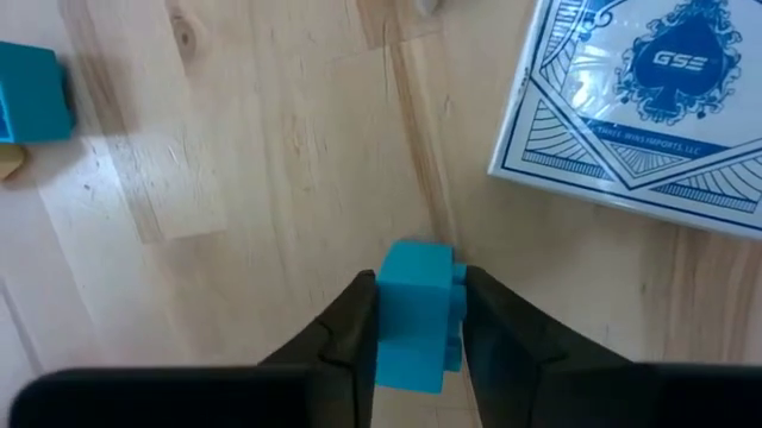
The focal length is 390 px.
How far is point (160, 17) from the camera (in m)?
0.128
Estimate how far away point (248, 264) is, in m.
0.144
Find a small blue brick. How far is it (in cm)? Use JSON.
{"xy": [419, 279], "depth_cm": 9.8}
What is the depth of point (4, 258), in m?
0.177
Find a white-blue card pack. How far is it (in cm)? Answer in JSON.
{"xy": [631, 134], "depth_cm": 8.8}
